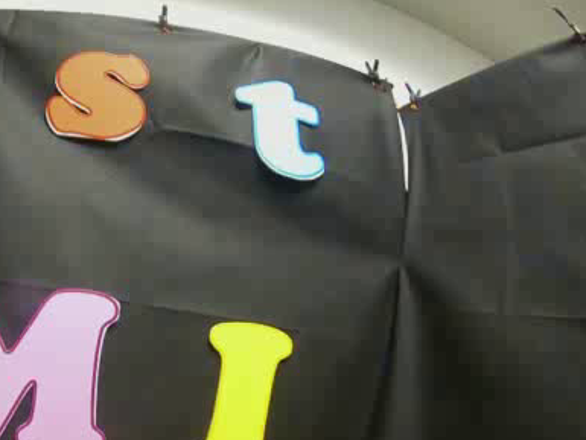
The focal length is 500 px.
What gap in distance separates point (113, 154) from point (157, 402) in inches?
20.84

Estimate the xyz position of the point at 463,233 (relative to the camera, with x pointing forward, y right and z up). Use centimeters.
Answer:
(110.6, 39.6, -0.6)

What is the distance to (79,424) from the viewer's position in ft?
2.21

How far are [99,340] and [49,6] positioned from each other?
0.99 meters

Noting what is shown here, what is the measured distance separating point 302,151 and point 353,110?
0.842 ft

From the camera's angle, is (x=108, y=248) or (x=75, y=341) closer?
(x=75, y=341)

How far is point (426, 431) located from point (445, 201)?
580 mm

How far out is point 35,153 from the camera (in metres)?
0.83

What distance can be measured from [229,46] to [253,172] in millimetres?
421

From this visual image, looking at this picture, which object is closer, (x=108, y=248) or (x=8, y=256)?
(x=8, y=256)

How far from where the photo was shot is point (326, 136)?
1.18 metres

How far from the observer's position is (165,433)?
0.74 m

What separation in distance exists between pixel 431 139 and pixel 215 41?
23.30 inches

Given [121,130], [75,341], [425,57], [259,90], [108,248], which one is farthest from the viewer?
[425,57]

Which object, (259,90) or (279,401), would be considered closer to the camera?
(279,401)

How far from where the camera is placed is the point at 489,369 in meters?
0.90

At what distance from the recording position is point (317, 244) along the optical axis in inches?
40.76

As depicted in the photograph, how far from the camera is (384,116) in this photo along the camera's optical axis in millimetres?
1333

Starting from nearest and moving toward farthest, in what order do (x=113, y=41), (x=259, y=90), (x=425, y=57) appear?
(x=113, y=41)
(x=259, y=90)
(x=425, y=57)

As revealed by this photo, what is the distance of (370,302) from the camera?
1.05m

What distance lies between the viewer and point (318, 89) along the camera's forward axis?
125.8 cm

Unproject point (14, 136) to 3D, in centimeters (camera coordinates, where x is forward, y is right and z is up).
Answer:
(82.9, -49.1, 20.6)

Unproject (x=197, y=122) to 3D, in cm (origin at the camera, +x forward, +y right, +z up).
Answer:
(102.8, -18.1, 23.5)
